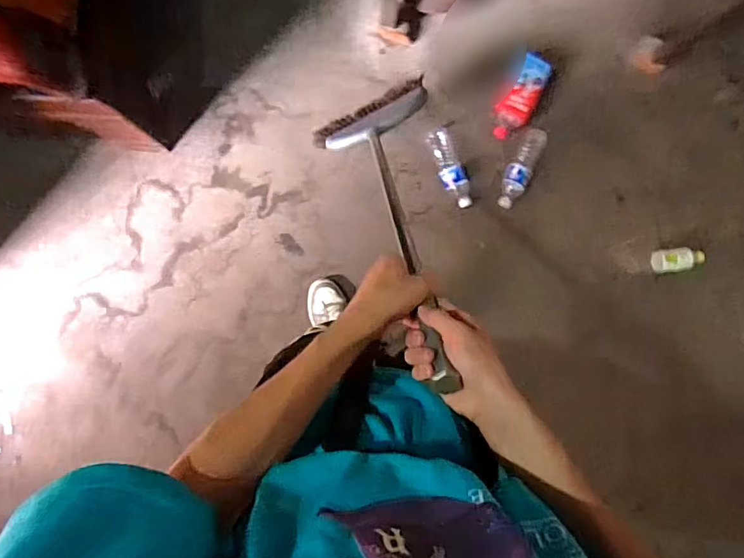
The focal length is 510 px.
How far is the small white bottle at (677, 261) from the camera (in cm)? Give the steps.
Opposite edges: (650, 262), (705, 257)
True size: about 16.0 cm
Size in pixels = sqrt((705 - 650)^2 + (262 - 257)^2) = 55 px
Depth = focal length * true size / size in pixels = 510 * 16.0 / 55 = 148.4 cm
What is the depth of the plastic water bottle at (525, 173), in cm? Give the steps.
Opposite edges: (538, 128), (503, 209)
True size: about 24.2 cm
Size in pixels = sqrt((538 - 503)^2 + (209 - 128)^2) = 88 px
Depth = focal length * true size / size in pixels = 510 * 24.2 / 88 = 140.2 cm
